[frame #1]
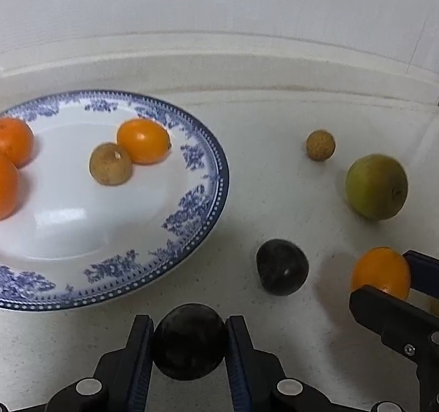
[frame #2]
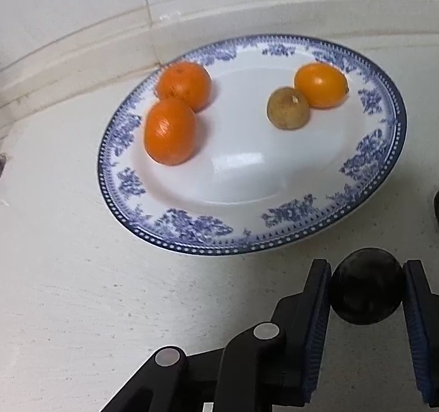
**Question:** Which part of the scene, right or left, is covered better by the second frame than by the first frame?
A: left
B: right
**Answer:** A

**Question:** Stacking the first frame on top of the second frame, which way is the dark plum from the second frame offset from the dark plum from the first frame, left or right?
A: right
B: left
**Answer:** A

